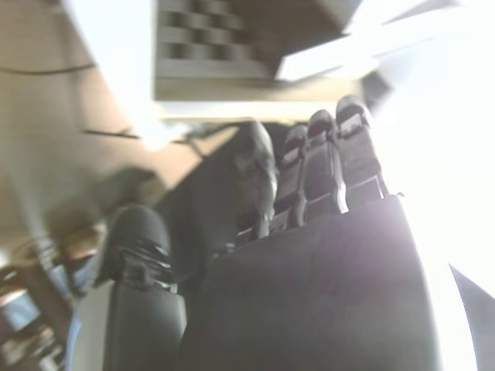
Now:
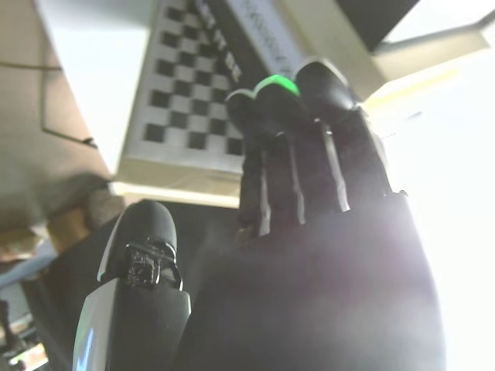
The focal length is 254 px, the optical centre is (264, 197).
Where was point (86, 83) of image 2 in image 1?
[108, 49]
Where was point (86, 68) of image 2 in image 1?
[105, 31]
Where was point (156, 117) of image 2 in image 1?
[178, 36]
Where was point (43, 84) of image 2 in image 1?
[74, 85]
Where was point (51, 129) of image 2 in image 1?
[90, 129]
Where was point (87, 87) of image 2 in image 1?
[110, 54]
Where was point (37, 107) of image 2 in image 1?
[73, 110]
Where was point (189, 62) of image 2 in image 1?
out of view
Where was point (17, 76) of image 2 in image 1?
[49, 83]
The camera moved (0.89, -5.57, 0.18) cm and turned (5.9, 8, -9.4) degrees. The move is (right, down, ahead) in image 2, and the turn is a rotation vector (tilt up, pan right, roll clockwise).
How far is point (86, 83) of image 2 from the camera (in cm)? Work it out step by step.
Same point in image 1: (108, 49)
Lens distortion: small
Without the rotation = (108, 49) rotated by (-5.9, -8, 9.4) degrees = (92, 44)
Parallax in y = 44 - 83 = -39 px
Pixels from centre = 44 - 197 = -153 px
Depth = (focal length · move down - pixels from centre · move ahead) / parallax = (254 · (-5.57) - (-153) · 0.18) / (-39) = (-1414.78 - (-27.54)) / (-39) = -1387.24 / (-39) = 35.6 cm
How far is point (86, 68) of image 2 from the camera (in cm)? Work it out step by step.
Same point in image 1: (105, 31)
Lens distortion: small
Without the rotation = (105, 31) rotated by (-5.9, -8, 9.4) degrees = (93, 26)
Parallax in y = 26 - 68 = -42 px
Pixels from centre = 26 - 197 = -171 px
Depth = (focal length · move down - pixels from centre · move ahead) / parallax = (254 · (-5.57) - (-171) · 0.18) / (-42) = (-1414.78 - (-30.78)) / (-42) = -1384 / (-42) = 33.0 cm
